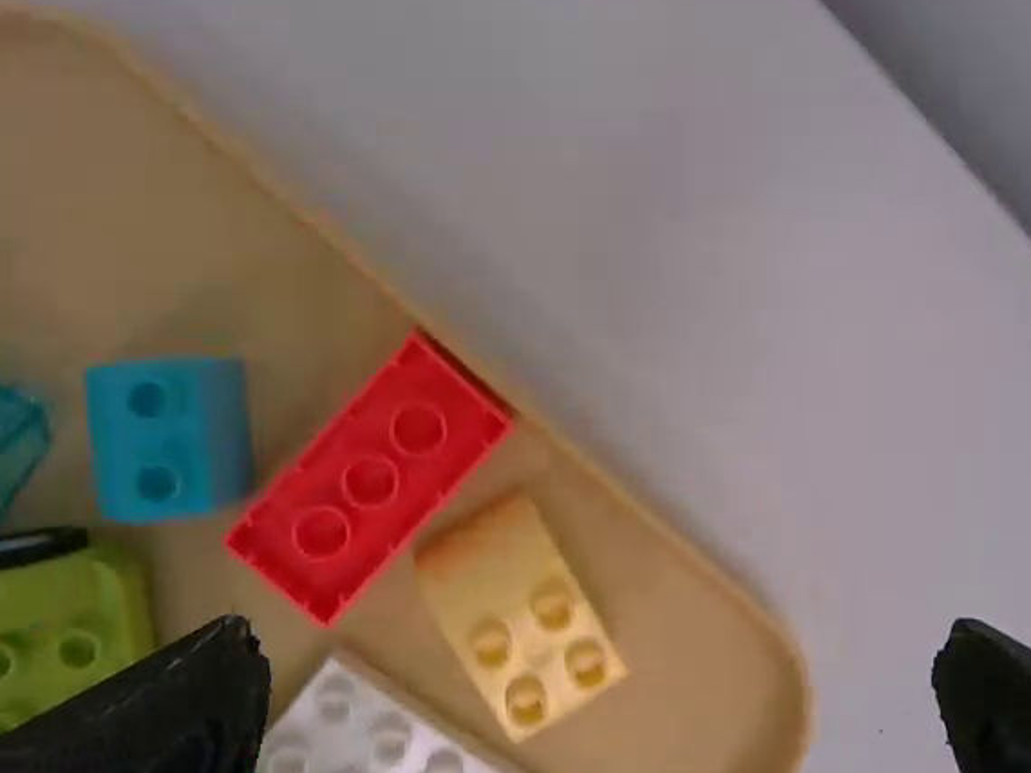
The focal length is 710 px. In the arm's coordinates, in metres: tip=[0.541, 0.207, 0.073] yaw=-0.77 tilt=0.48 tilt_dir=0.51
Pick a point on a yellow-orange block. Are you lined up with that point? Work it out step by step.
Yellow-orange block: at (521, 620)
Where the gripper would land: (549, 546)
Error right in the picture ~ -0.007 m
Error up in the picture ~ -0.018 m
Picture right, in the arm's axes = (cos(yaw), sin(yaw)) = (cos(-0.77), sin(-0.77)) = (0.718, -0.696)
Picture up, in the arm's axes = (-sin(yaw), cos(yaw)) = (0.696, 0.718)
Move = error right * picture right + error up * picture up = -0.007 * (0.718, -0.696) + (-0.018) * (0.696, 0.718) = (-0.018, -0.008) m
Target = tip + move = (0.541, 0.207) + (-0.018, -0.008) = (0.523, 0.199) m
Length of the move = sqrt((-0.018)**2 + (-0.008)**2) = 0.01970 m
Lined up (within 0.02 m)? 0.01970 < 0.02, so yes
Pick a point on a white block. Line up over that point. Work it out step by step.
White block: at (407, 759)
Where the gripper would land: (549, 546)
Error right in the picture ~ -0.035 m
Error up in the picture ~ -0.053 m
Picture right, in the arm's axes = (cos(yaw), sin(yaw)) = (cos(-0.77), sin(-0.77)) = (0.718, -0.696)
Picture up, in the arm's axes = (-sin(yaw), cos(yaw)) = (0.696, 0.718)
Move = error right * picture right + error up * picture up = -0.035 * (0.718, -0.696) + (-0.053) * (0.696, 0.718) = (-0.062, -0.014) m
Target = tip + move = (0.541, 0.207) + (-0.062, -0.014) = (0.479, 0.193) m
Length of the move = sqrt((-0.062)**2 + (-0.014)**2) = 0.064 m
Lined up already (within 0.02 m)? 0.064 >= 0.02, so no
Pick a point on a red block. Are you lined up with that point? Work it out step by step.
Red block: at (371, 478)
Where the gripper would land: (549, 546)
Error right in the picture ~ -0.042 m
Error up in the picture ~ 0.016 m
Picture right, in the arm's axes = (cos(yaw), sin(yaw)) = (cos(-0.77), sin(-0.77)) = (0.718, -0.696)
Picture up, in the arm's axes = (-sin(yaw), cos(yaw)) = (0.696, 0.718)
Move = error right * picture right + error up * picture up = -0.042 * (0.718, -0.696) + 0.016 * (0.696, 0.718) = (-0.019, 0.041) m
Target = tip + move = (0.541, 0.207) + (-0.019, 0.041) = (0.522, 0.248) m
Length of the move = sqrt((-0.019)**2 + 0.041**2) = 0.045 m
Lined up (within 0.02 m)? 0.045 >= 0.02, so no
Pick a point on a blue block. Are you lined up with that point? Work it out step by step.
Blue block: at (169, 437)
Where the gripper would land: (549, 546)
Error right in the picture ~ -0.080 m
Error up in the picture ~ 0.028 m
Picture right, in the arm's axes = (cos(yaw), sin(yaw)) = (cos(-0.77), sin(-0.77)) = (0.718, -0.696)
Picture up, in the arm's axes = (-sin(yaw), cos(yaw)) = (0.696, 0.718)
Move = error right * picture right + error up * picture up = -0.080 * (0.718, -0.696) + 0.028 * (0.696, 0.718) = (-0.038, 0.076) m
Target = tip + move = (0.541, 0.207) + (-0.038, 0.076) = (0.503, 0.283) m
Length of the move = sqrt((-0.038)**2 + 0.076**2) = 0.085 m
Lined up (within 0.02 m)? 0.085 >= 0.02, so no
